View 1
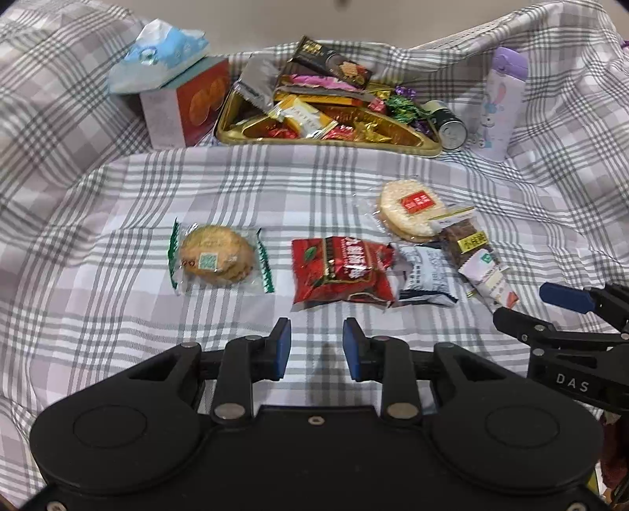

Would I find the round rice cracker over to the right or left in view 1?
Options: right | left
right
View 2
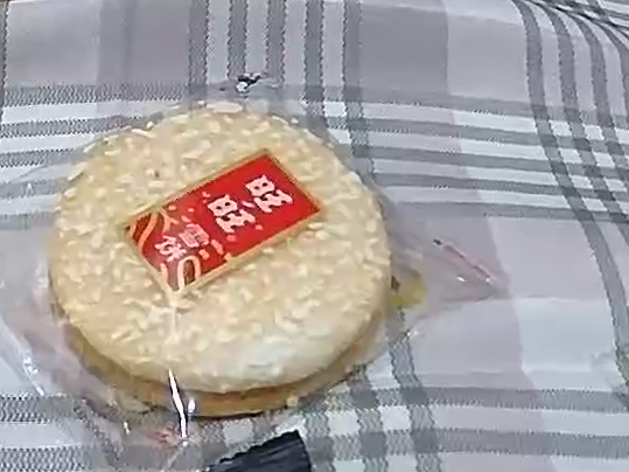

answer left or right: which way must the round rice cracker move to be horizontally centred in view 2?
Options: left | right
right
